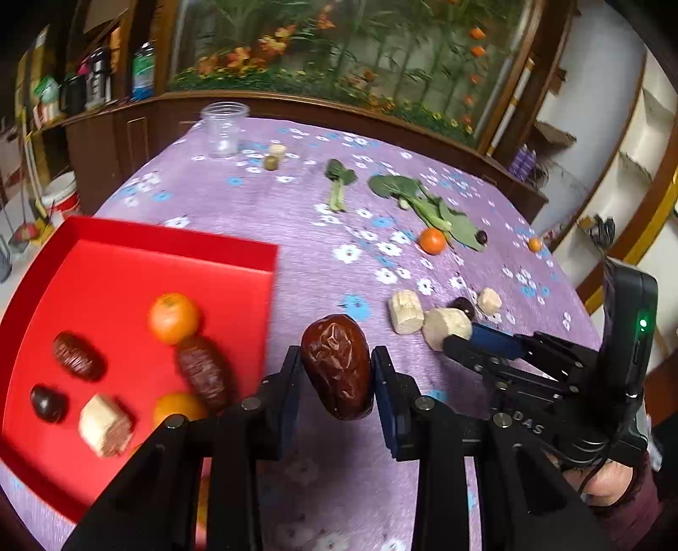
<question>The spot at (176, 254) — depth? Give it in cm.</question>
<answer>About 20.0cm.</answer>
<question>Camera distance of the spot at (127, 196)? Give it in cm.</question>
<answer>About 23.9cm.</answer>
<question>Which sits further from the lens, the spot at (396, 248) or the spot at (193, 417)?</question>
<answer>The spot at (396, 248).</answer>
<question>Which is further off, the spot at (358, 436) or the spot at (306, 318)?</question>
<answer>The spot at (306, 318).</answer>
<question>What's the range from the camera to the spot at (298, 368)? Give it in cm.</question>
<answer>About 10.5cm.</answer>
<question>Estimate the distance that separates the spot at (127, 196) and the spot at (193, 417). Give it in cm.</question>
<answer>About 29.7cm.</answer>
